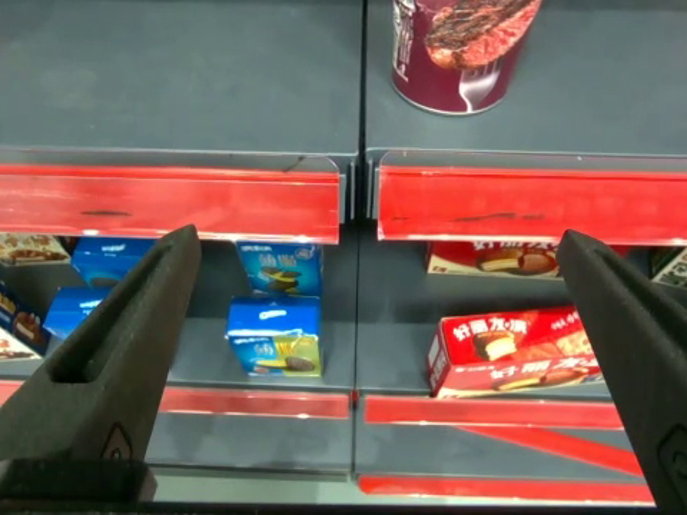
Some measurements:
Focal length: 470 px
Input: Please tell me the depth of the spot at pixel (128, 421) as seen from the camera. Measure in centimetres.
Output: It's about 8.3 centimetres away.
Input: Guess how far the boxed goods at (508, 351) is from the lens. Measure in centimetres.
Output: The boxed goods at (508, 351) sits about 49.5 centimetres away.
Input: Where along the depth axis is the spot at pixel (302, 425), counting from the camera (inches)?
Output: 32.9 inches, roughly.
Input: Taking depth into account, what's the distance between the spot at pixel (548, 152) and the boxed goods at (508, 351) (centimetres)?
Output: Close to 30.7 centimetres.
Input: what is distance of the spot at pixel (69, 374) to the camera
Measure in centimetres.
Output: The spot at pixel (69, 374) sits about 8.0 centimetres away.
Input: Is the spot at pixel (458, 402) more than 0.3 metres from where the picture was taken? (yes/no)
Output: Yes
